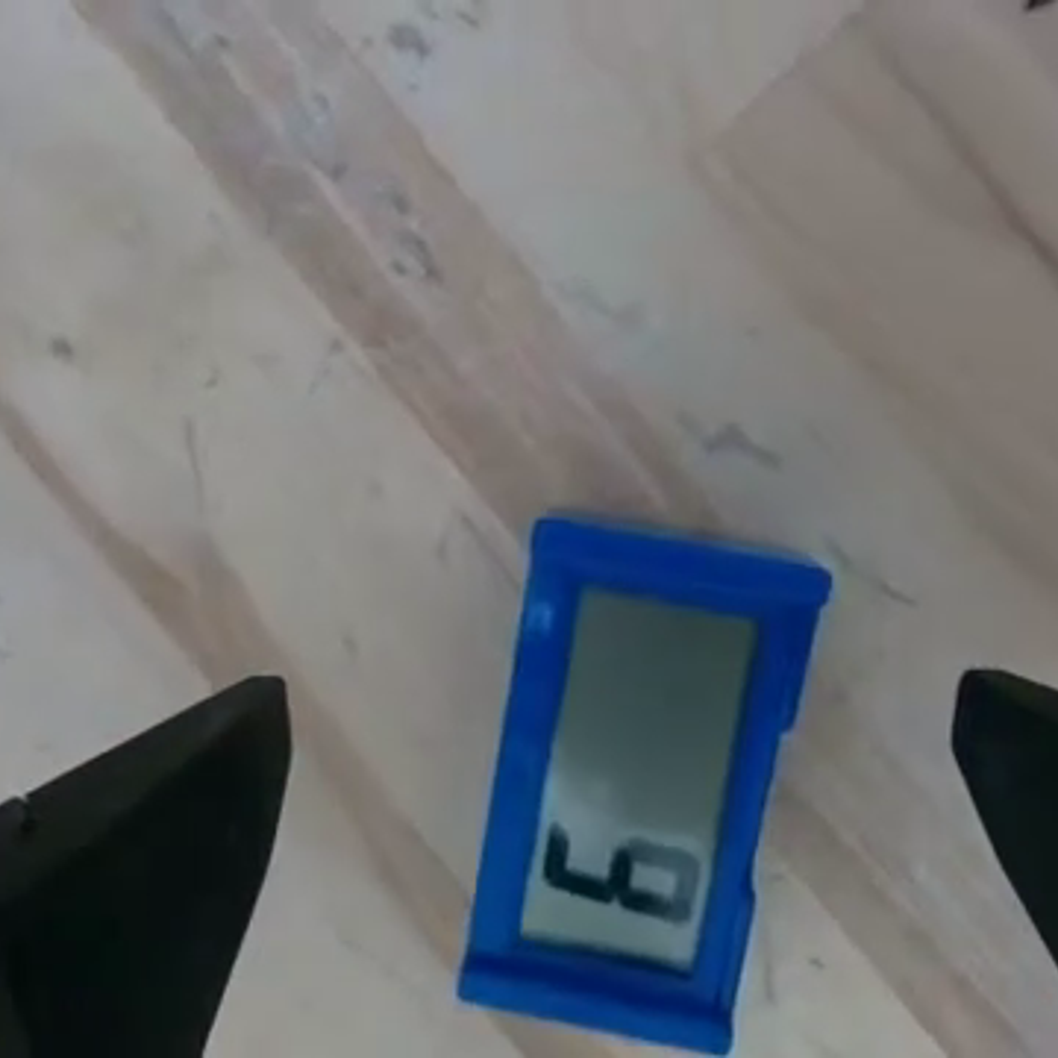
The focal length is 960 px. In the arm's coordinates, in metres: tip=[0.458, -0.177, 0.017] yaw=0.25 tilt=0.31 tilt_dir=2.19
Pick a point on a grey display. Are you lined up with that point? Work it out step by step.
Grey display: at (618, 894)
Spot straight below the gripper: (619, 695)
Error right in the image ~ 0.000 m
Error up in the image ~ -0.025 m
Image right, in the arm's axes = (cos(yaw), sin(yaw)) = (cos(0.25), sin(0.25)) = (0.969, 0.247)
Image up, in the arm's axes = (-sin(yaw), cos(yaw)) = (-0.247, 0.969)
Move = error right * image right + error up * image up = 0.000 * (0.969, 0.247) + (-0.025) * (-0.247, 0.969) = (0.006, -0.024) m
New position = tip + move = (0.458, -0.177) + (0.006, -0.024) = (0.464, -0.201) m
Distance to move = sqrt(0.006**2 + (-0.024)**2) = 0.025 m
Lined up (within 0.02 m)? 0.025 >= 0.02, so no
